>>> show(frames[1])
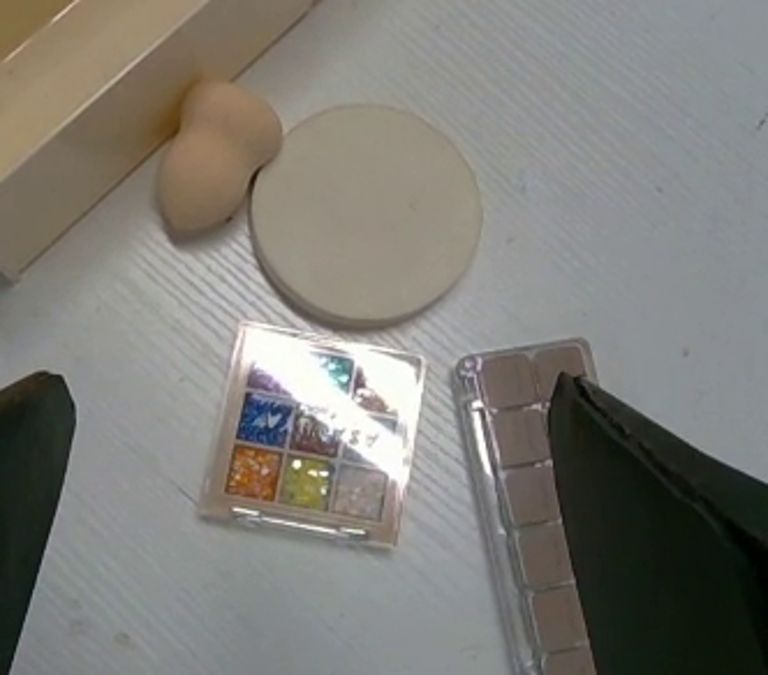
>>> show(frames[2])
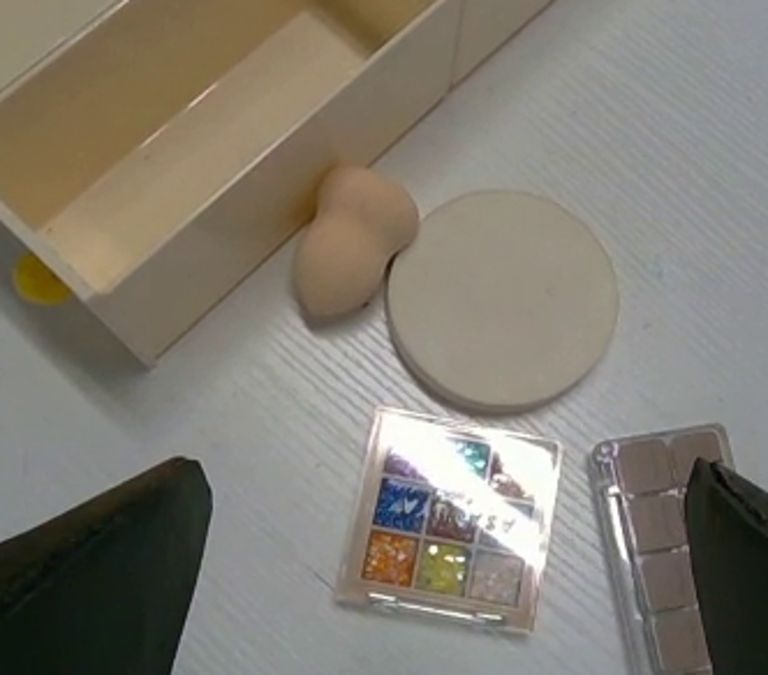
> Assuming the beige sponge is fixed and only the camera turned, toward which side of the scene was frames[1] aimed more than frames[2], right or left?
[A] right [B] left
A
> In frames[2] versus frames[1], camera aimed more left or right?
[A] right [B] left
B
